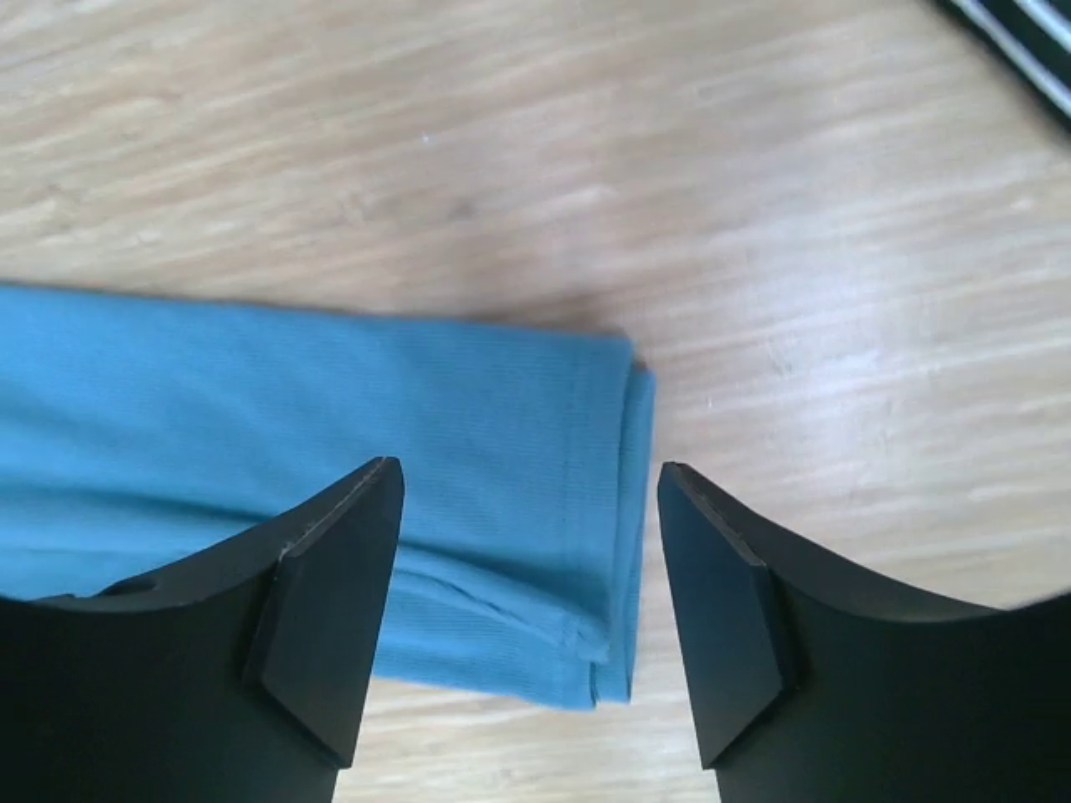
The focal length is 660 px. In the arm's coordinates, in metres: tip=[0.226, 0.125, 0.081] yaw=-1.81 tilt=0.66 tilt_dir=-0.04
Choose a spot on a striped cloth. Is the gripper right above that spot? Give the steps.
Striped cloth: pixel (1028, 32)
Spot straight below the gripper: (558, 415)
Error right in the picture: about 0.119 m
Error up in the picture: about 0.105 m
Picture right, in the arm's axes = (cos(yaw), sin(yaw)) = (cos(-1.81), sin(-1.81)) = (-0.237, -0.972)
Picture up, in the arm's axes = (-sin(yaw), cos(yaw)) = (0.972, -0.237)
Move = error right * picture right + error up * picture up = 0.119 * (-0.237, -0.972) + 0.105 * (0.972, -0.237) = (0.074, -0.141) m
Target = tip + move = (0.226, 0.125) + (0.074, -0.141) = (0.300, -0.016) m
Length of the move = sqrt(0.074^2 + (-0.141)^2) = 0.159 m
Lined up (within 0.02 m)? 0.159 >= 0.02, so no
